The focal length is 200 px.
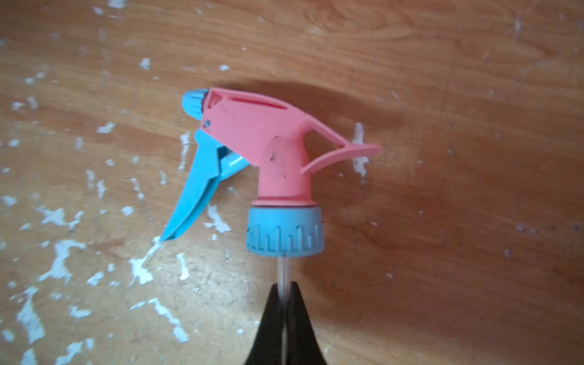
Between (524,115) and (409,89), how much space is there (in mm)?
61

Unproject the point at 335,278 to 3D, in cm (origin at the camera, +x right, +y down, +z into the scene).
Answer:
(2.8, 5.3, 11.5)

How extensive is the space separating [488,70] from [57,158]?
0.259 metres

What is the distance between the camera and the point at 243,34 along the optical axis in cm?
12.2

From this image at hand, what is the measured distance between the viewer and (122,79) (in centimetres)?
12.7

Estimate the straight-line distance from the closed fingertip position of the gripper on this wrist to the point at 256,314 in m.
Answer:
0.036

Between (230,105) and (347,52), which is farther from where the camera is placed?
(347,52)

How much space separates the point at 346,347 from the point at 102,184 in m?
0.171

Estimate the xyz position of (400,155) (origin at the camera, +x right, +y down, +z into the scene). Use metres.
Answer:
(0.064, -0.012, 0.114)

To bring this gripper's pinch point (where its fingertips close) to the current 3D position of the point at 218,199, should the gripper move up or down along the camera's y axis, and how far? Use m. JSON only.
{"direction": "up", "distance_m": 0.039}

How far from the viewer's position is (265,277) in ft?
0.386

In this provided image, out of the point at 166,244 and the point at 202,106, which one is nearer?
the point at 202,106

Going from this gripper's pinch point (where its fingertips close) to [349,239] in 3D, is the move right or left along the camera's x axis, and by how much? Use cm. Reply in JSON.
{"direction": "right", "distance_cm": 3.5}

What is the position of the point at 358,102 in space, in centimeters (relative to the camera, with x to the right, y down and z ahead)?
(4.2, -4.1, 11.7)

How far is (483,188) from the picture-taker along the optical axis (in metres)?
0.111

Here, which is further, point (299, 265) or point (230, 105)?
point (299, 265)

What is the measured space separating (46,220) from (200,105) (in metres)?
0.125

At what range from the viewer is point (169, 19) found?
12.6cm

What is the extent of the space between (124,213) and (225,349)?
0.096 m

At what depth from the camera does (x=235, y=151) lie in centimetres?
9.2

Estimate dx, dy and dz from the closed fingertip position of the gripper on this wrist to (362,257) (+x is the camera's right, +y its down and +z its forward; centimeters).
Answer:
(4.2, -0.9, 1.9)

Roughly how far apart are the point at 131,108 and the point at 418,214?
17.9 centimetres

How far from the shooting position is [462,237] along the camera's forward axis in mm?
111

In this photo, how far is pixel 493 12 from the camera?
0.368ft

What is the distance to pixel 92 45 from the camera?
129 millimetres
